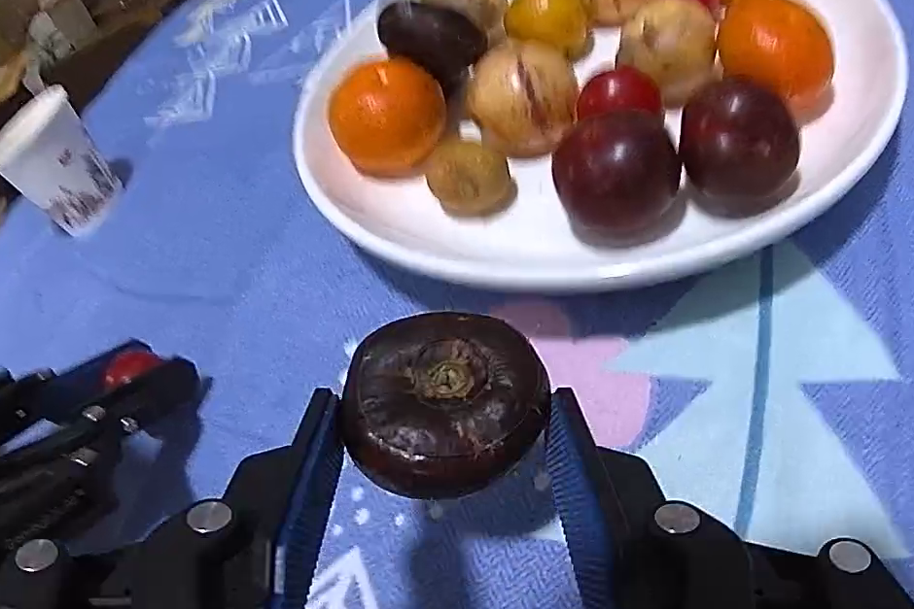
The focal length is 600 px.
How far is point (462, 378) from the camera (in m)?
0.117
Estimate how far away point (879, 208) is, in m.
0.166
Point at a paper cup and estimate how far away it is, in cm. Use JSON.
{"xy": [45, 150], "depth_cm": 30.5}
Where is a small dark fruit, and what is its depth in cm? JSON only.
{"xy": [736, 127], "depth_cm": 15.5}
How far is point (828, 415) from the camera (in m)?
0.135
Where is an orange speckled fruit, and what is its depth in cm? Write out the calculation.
Position in the image: (385, 106)
Edges: (346, 156), (428, 74)
Size in the image = √((428 - 346)² + (156 - 74)²) = 116 px
Actual size ≈ 4.5 cm
Distance = focal length × actual size / size in the image = 600 × 4.5 / 116 = 23.3 cm
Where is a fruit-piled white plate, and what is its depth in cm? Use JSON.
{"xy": [531, 246], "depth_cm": 19.9}
